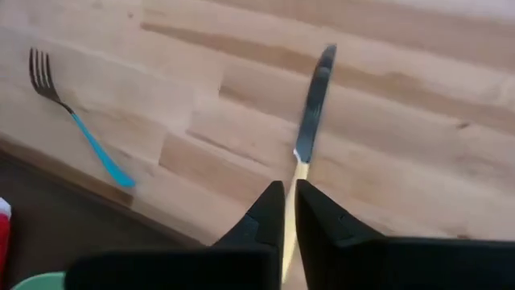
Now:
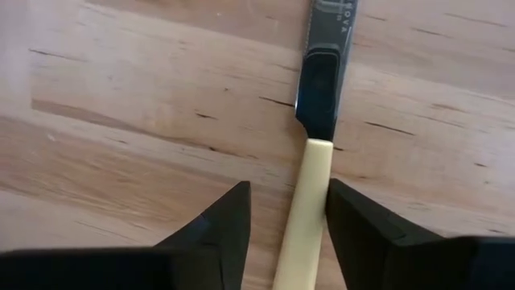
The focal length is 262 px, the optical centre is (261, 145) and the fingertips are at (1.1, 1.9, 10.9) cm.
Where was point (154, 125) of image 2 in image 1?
[231, 147]
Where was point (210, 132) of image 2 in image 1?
[254, 152]
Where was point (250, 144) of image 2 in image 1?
[271, 159]
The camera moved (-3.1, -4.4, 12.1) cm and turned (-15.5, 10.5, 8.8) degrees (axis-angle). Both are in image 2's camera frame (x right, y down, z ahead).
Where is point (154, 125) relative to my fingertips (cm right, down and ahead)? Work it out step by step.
In image 1: (231, 147)
Lens distortion: small
Corrected for the turn = (231, 147) rotated by (15.5, -10.5, -8.8) degrees = (174, 82)
Disparity in y = 82 - 125 = -43 px
Pixels from centre = 82 - 145 = -63 px
Depth = (focal length * move down - pixels from centre * move ahead) / disparity = (262 * (-4.4) - (-63) * 12.1) / (-43) = (-1152.8 - (-762.3)) / (-43) = -390.5 / (-43) = 9.1 cm
Right of the camera = (x - centre x) * depth / focal length = (154 - 261) * 9.1 / 262 = -3.7 cm
Down from the camera = (y - centre y) * depth / focal length = (125 - 145) * 9.1 / 262 = -0.7 cm
Offset = (right, down, depth) - fingertips = (-3.7, -0.7, 9.1) - (1.1, 1.9, 10.9) = (-4.8, -2.6, -1.8) cm
Between the fingers? no
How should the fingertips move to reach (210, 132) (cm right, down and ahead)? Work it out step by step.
In image 1: (254, 152)
Lens distortion: small
Corrected for the turn = (254, 152) rotated by (15.5, -10.5, -8.8) degrees = (200, 84)
Disparity in y = 84 - 132 = -48 px
Pixels from centre = 84 - 145 = -61 px
Depth = (focal length * move down - pixels from centre * move ahead) / disparity = (262 * (-4.4) - (-61) * 12.1) / (-48) = (-1152.8 - (-738.1)) / (-48) = -414.7 / (-48) = 8.6 cm
Right of the camera = (x - centre x) * depth / focal length = (210 - 261) * 8.6 / 262 = -1.7 cm
Down from the camera = (y - centre y) * depth / focal length = (132 - 145) * 8.6 / 262 = -0.4 cm
Offset = (right, down, depth) - fingertips = (-1.7, -0.4, 8.6) - (1.1, 1.9, 10.9) = (-2.8, -2.3, -2.3) cm
Between the fingers? no
